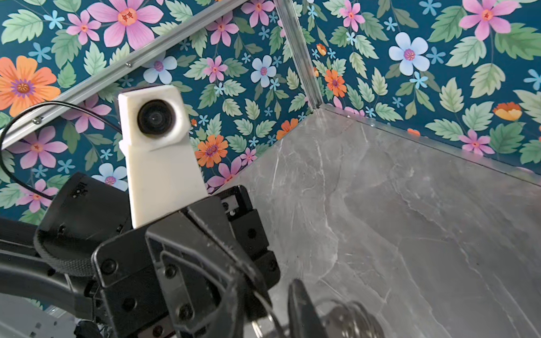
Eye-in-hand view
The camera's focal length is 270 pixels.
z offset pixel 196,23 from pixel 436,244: 16 centimetres
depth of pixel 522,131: 46 centimetres
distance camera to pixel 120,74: 58 centimetres
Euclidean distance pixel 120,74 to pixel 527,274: 78 centimetres
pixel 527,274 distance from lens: 39 centimetres
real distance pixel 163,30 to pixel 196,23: 8 centimetres
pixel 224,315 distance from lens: 8 centimetres
